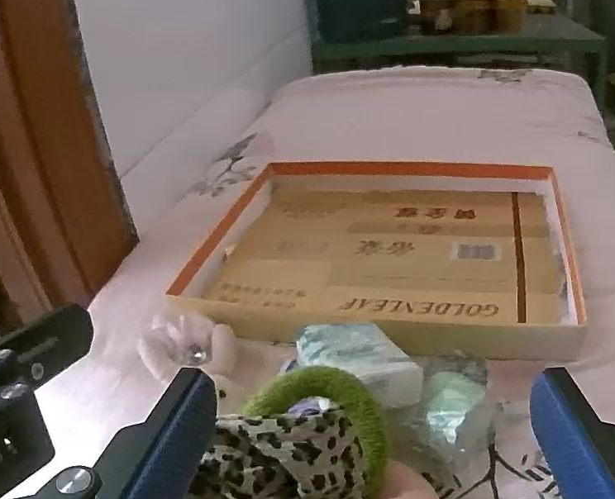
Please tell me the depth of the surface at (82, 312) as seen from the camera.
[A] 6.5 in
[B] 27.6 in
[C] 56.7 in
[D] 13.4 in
[A]
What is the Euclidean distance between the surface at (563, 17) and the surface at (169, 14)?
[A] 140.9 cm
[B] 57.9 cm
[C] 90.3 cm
[A]
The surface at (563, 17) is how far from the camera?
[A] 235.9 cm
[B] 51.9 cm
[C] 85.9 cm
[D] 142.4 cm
[D]
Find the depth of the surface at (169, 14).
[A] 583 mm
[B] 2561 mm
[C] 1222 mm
[A]
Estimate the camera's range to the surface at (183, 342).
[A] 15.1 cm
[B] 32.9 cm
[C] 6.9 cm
[B]
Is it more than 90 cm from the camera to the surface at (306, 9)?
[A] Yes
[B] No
[A]
